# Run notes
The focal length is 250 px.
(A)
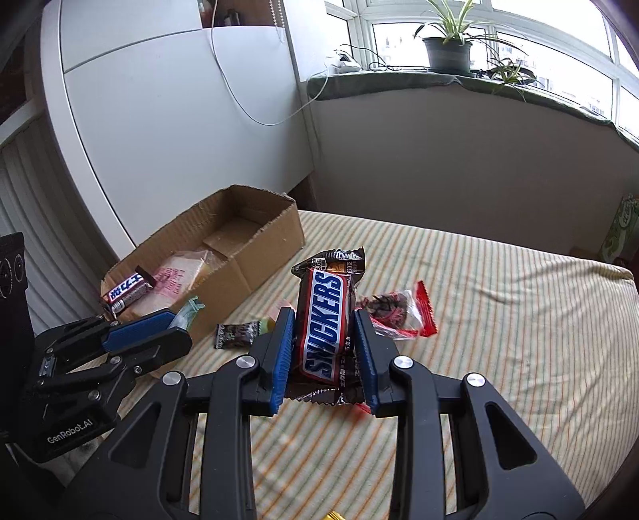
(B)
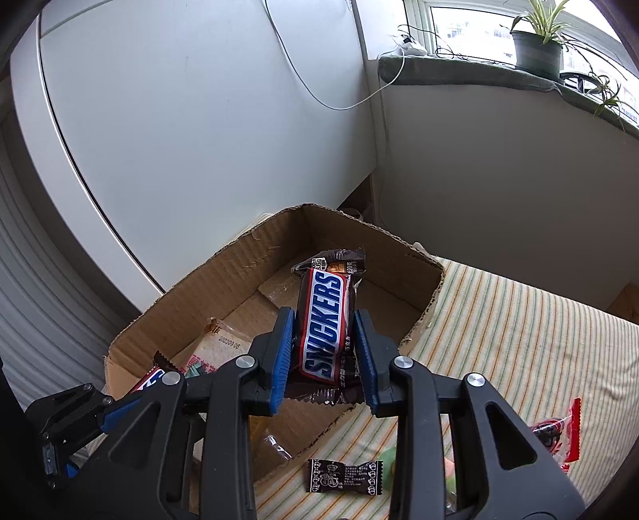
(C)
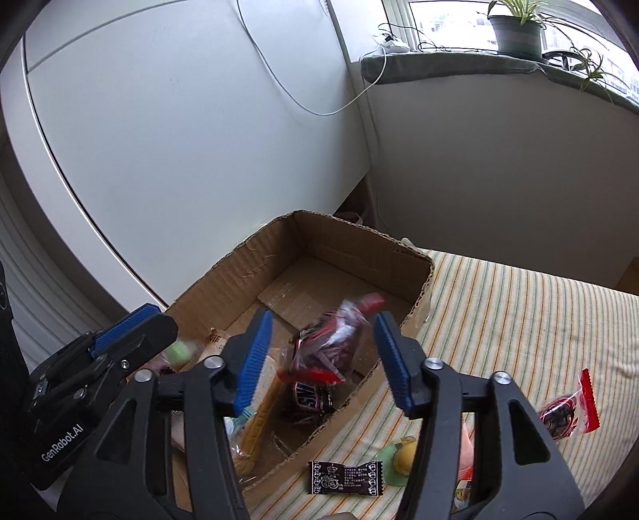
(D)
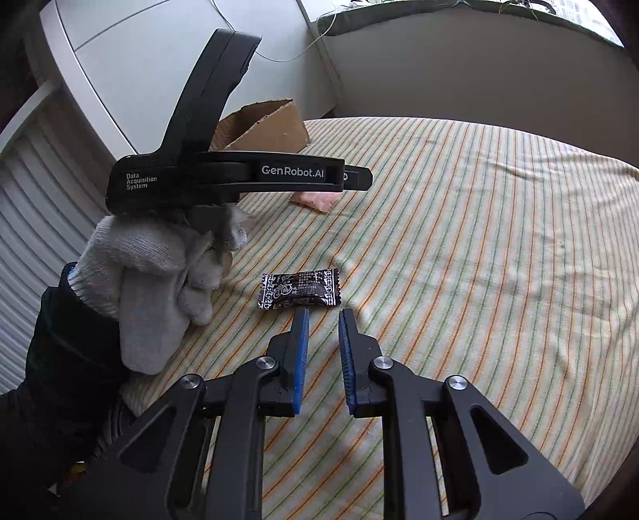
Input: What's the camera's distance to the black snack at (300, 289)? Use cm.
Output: 15.2 centimeters
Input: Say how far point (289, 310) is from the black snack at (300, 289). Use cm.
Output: 1.6 centimeters
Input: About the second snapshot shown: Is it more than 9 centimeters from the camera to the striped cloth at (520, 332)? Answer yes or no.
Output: Yes
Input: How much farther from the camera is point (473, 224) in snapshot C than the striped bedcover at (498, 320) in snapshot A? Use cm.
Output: 41.6 centimeters
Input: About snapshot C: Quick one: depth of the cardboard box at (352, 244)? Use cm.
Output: 22.3 centimeters
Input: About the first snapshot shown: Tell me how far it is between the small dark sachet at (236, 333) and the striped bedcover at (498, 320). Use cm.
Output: 26.2 centimeters
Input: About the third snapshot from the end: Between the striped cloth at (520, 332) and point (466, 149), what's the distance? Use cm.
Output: 49.1 centimeters
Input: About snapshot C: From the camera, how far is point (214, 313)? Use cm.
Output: 22.9 centimeters
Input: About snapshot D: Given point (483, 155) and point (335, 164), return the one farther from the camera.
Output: Point (483, 155)
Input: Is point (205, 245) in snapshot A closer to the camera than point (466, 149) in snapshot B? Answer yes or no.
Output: Yes
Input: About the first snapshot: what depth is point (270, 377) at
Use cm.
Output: 7.2 centimeters
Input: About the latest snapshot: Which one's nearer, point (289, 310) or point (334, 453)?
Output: Point (334, 453)
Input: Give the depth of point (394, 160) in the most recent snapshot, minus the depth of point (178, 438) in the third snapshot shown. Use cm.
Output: 9.4 centimeters
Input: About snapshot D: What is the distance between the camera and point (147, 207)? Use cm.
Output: 9.2 centimeters
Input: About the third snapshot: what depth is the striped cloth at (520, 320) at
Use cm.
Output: 15.5 centimeters
